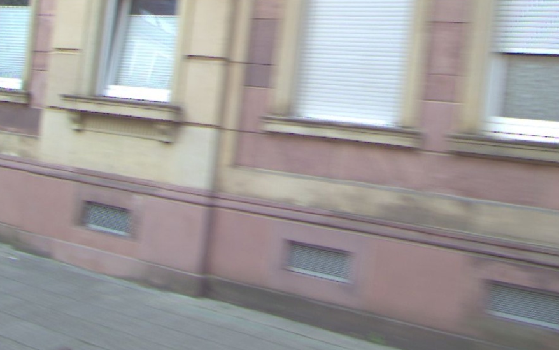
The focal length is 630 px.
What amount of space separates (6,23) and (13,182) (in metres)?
2.06

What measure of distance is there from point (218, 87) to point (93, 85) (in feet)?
5.14

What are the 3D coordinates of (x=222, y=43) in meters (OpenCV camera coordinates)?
(-0.52, -1.16, 5.71)

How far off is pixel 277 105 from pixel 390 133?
1.10m

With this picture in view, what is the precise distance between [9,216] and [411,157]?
14.9 feet

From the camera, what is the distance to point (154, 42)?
653cm

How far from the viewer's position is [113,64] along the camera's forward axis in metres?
6.67

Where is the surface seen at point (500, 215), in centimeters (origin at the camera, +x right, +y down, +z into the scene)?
(164, 29, 466)

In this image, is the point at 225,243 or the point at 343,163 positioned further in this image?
the point at 225,243

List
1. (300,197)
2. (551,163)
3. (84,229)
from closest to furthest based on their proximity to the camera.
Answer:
(551,163), (300,197), (84,229)

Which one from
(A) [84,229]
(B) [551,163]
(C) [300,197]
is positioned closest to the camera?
(B) [551,163]

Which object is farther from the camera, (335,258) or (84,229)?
(84,229)

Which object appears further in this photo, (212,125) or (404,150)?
(212,125)

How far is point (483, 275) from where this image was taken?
4631 millimetres

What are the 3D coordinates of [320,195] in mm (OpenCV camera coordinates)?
(348, 166, 5343)

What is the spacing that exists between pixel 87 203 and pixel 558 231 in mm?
4344

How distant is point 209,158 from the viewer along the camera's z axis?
5.75 meters

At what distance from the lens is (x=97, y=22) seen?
646cm

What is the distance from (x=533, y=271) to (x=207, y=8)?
354cm

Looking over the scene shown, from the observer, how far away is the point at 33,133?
7072 mm

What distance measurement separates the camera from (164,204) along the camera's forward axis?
232 inches

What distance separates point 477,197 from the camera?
15.8 feet

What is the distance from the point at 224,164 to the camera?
5799mm
